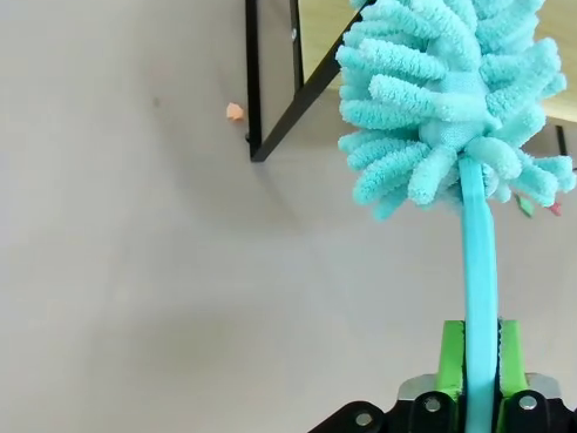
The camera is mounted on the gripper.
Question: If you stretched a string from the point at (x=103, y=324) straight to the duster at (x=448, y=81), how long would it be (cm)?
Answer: 31.4

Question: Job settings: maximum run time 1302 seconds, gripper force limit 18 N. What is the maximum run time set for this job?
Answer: 1302 seconds

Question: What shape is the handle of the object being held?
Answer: Long, thin and straight

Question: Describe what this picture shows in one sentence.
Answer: A gripper with green fingertips holds a fluffy turquoise duster above a pale floor, next to a wooden-topped piece of furniture with black legs and a few small scraps lying around.

